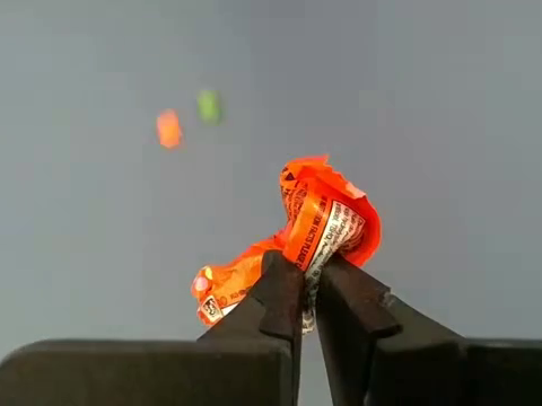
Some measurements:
[INFO] range to the spot at <350, 40> (cm): 24.5
[INFO] the spot at <186, 374> depth estimate (cm): 3.5
[INFO] depth at the spot at <454, 264> (cm): 19.1
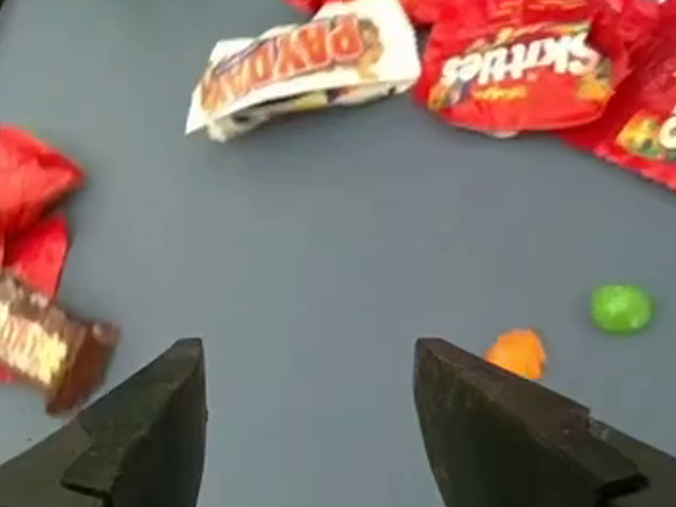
[INFO] range to the spot at <228, 63> (cm): 25.8
[INFO] the spot at <173, 84> depth estimate (cm): 31.7
[INFO] depth at the spot at <135, 92> (cm): 32.7
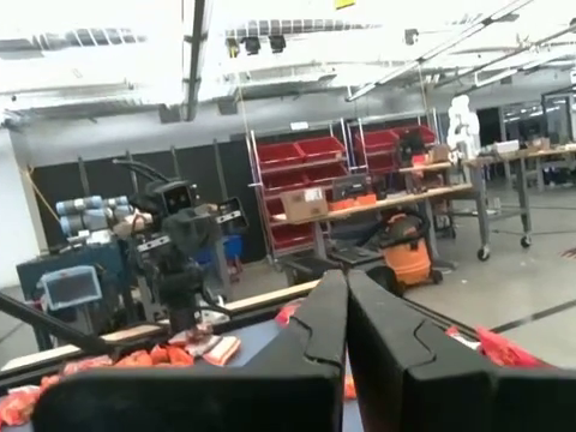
[INFO] range to the spot at <99, 45> (cm): 397.4
[INFO] the spot at <335, 65> depth estimate (cm): 507.6
[INFO] depth at the spot at <496, 225> (cm): 451.8
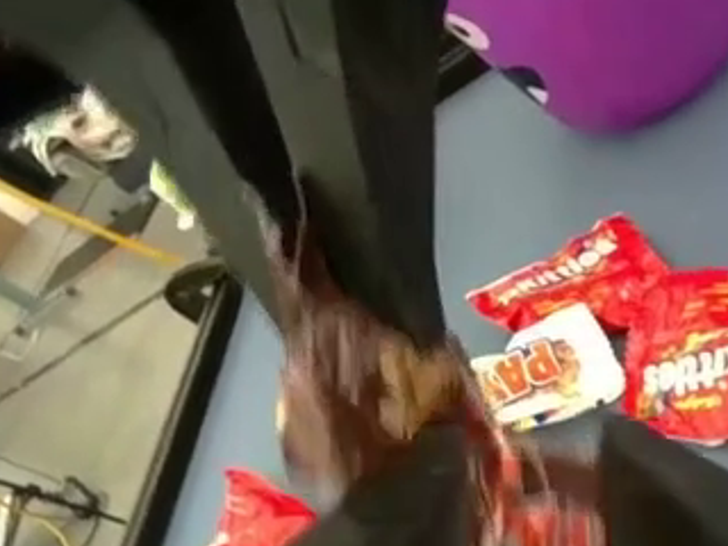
[INFO] range to the spot at <117, 481> (cm): 274.5
[INFO] the spot at <583, 114> depth estimate (cm): 35.7
[INFO] depth at the spot at <46, 287> (cm): 489.6
